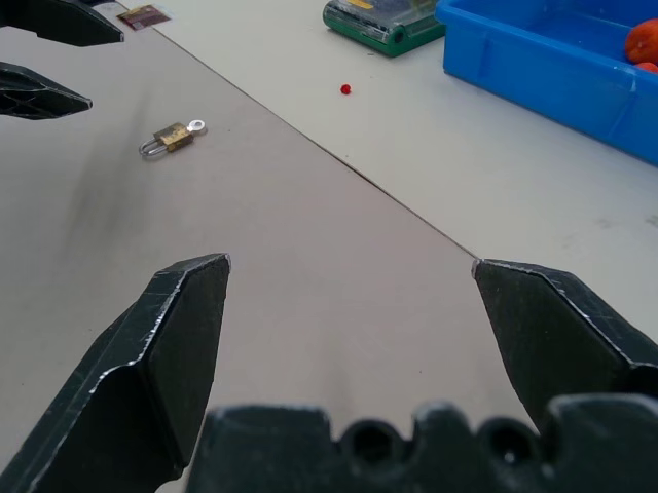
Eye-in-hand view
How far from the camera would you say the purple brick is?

This image doesn't seem to have a purple brick in it.

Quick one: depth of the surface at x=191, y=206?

The surface at x=191, y=206 sits about 28.8 centimetres away.

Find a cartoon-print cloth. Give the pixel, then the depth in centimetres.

No cartoon-print cloth in view, so I can't say.

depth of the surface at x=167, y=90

Around 40.8 centimetres.

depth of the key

The depth is 35.0 centimetres.

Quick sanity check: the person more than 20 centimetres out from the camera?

I can't see the person here.

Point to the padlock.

x=169, y=137

